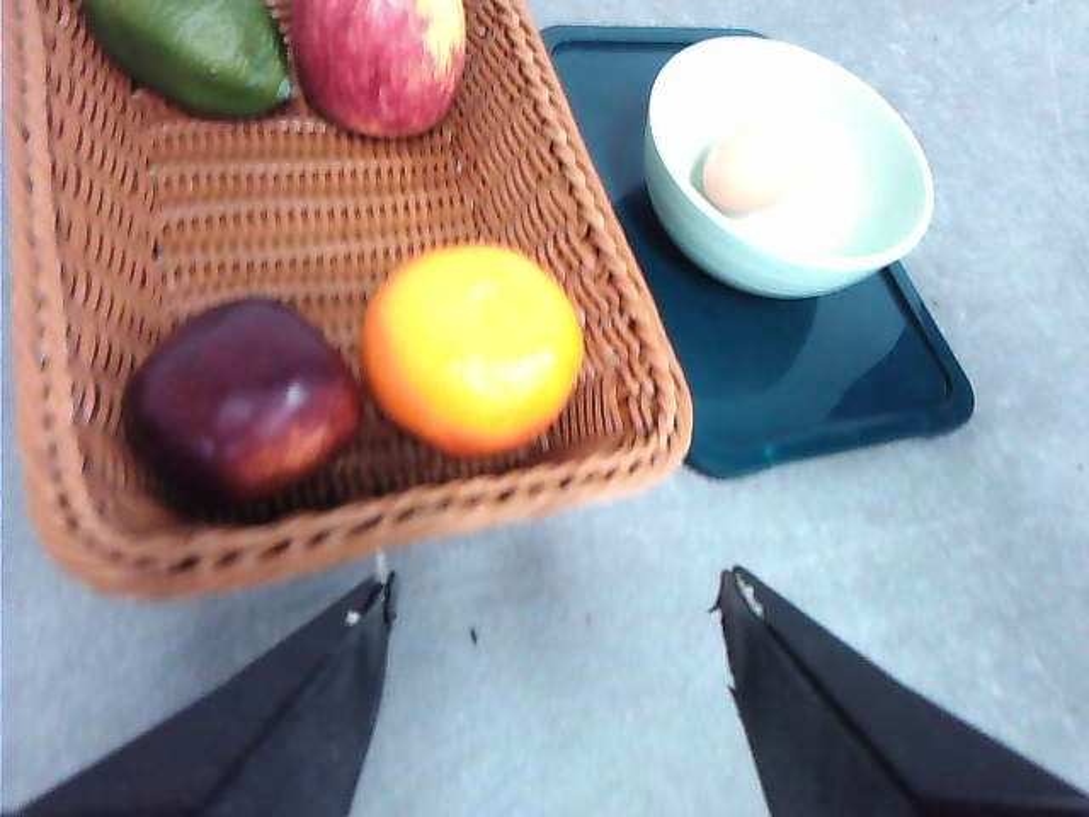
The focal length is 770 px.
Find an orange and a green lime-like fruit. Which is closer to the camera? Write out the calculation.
Orange: at (470, 353), depth ≈ 24.4 cm
Green lime-like fruit: at (210, 55), depth ≈ 29.9 cm
Depths: 24.4 < 29.9
Closer to the camera: orange
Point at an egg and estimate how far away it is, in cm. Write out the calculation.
Location: (754, 169)
Edges: (702, 184), (806, 149)
Size in the image = √((806 - 702)² + (184 - 149)²) = 110 px
True size ≈ 6.0 cm
Distance from the camera = focal length × true size / size in the image = 770 × 6.0 / 110 = 42.0 cm
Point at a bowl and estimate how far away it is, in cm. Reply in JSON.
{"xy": [860, 208], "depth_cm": 38.8}
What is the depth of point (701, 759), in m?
0.276
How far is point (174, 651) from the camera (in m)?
0.248
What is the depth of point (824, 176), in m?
0.405
